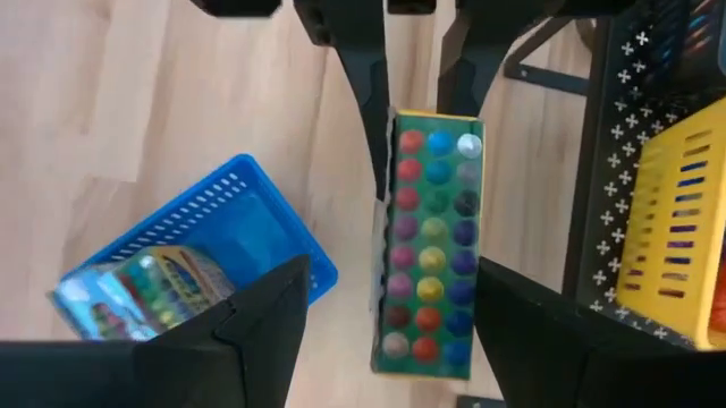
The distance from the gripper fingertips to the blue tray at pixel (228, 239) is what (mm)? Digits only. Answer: 229
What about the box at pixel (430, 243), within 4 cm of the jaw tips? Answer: Yes.
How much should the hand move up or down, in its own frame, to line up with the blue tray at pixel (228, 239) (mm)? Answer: down 78
